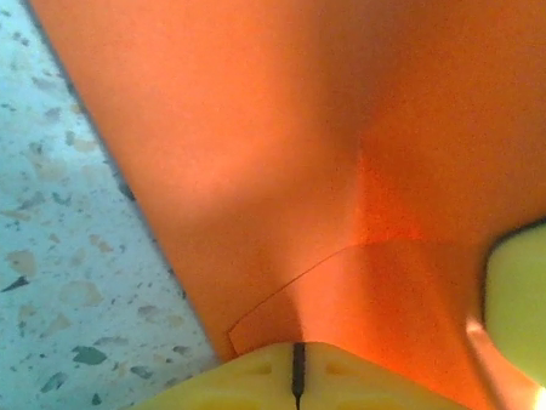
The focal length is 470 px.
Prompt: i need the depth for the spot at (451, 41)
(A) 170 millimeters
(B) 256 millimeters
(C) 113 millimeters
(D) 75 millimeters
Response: D

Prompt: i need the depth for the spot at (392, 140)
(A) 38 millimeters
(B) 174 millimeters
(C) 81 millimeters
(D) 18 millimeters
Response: C

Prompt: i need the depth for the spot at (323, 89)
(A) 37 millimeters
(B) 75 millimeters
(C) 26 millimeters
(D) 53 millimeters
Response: B

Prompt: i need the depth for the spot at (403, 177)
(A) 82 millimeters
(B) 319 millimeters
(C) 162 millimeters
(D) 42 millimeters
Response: A

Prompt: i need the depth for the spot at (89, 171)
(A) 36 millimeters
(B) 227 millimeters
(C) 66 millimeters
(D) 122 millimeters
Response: C

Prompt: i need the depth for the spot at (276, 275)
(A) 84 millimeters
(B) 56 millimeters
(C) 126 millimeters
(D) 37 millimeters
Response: A

